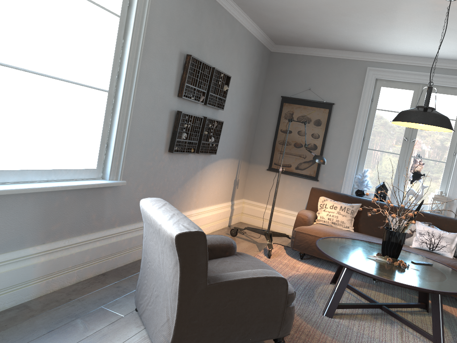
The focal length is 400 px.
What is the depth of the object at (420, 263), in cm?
355.2
